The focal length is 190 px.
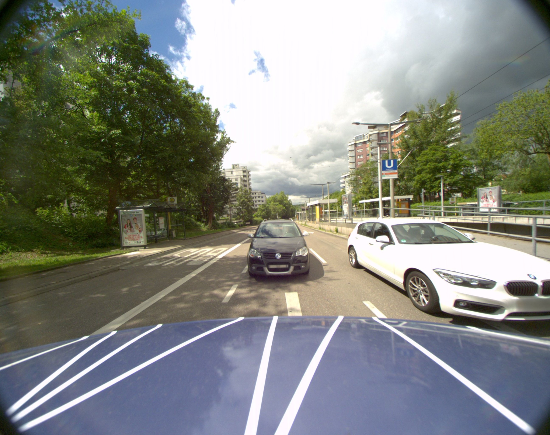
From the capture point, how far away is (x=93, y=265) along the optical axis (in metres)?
7.59

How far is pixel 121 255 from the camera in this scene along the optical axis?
945 cm

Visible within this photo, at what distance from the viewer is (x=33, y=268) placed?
7.40m

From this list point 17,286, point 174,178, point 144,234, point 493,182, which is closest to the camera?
point 17,286

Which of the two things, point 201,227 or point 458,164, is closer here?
point 201,227

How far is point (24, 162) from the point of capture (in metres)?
5.11

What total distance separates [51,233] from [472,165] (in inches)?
2332

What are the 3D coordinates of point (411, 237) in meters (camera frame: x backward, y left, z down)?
(-4.70, -3.30, 0.44)

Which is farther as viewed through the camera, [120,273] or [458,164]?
[458,164]

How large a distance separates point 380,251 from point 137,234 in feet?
38.7

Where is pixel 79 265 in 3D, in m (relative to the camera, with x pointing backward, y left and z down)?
(-7.33, 7.48, 1.72)

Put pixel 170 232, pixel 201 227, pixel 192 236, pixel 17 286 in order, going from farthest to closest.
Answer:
pixel 201 227 > pixel 192 236 > pixel 170 232 > pixel 17 286

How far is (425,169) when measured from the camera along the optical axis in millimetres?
39049

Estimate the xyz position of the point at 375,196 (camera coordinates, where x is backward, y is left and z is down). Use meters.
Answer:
(-50.70, -26.20, -6.17)

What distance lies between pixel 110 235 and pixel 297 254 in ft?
51.6

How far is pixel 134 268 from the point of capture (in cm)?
731

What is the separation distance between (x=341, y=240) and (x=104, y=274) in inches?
472

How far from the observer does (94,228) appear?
13361mm

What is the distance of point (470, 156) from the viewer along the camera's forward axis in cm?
3656

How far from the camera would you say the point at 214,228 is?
96.9 feet

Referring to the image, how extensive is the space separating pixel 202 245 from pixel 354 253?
11.0 m

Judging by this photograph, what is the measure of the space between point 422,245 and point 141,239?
40.9ft

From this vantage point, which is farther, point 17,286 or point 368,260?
point 17,286
